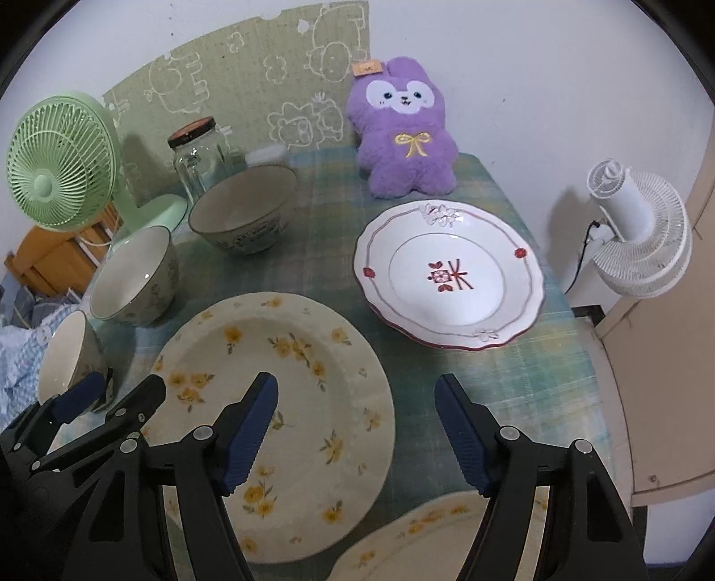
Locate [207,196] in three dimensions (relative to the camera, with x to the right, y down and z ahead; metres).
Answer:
(-0.172, -0.127, 0.267)

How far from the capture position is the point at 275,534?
11.7 cm

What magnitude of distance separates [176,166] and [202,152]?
1.77 inches

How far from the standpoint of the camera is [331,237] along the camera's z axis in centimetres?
29.7

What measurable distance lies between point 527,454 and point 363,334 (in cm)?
17.4

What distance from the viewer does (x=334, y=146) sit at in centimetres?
41.0

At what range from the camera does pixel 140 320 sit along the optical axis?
211mm

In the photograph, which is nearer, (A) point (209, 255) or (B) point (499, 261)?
(B) point (499, 261)

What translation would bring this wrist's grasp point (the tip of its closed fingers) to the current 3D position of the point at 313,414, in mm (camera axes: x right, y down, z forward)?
(-31, 40, 54)

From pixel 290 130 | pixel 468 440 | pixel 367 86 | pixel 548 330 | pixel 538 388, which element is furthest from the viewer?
pixel 290 130

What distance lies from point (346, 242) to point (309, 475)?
22.6 cm

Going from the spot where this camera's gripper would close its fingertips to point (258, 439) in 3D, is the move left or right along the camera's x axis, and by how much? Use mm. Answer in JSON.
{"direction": "left", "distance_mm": 36}

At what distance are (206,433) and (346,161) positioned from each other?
0.42m

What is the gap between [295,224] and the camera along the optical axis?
0.32m

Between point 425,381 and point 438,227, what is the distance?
16.2cm

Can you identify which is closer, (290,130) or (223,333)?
(223,333)

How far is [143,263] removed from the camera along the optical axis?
0.25 m

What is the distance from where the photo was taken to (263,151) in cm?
30.2

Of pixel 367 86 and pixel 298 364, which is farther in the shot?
pixel 367 86

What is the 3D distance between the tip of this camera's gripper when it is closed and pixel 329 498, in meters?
0.08

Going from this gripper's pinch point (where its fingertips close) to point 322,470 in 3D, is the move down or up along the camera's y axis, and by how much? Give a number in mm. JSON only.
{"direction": "down", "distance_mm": 69}

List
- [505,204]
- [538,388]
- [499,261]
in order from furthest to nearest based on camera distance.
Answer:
[505,204]
[499,261]
[538,388]

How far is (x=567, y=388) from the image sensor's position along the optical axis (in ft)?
0.58

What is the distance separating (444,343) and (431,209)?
0.16 meters

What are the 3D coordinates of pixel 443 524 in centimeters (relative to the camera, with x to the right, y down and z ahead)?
(5.3, 13.2, 12.2)

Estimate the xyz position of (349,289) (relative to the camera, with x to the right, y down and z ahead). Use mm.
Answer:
(-6, -15, 255)

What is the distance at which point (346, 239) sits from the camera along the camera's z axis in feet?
0.96
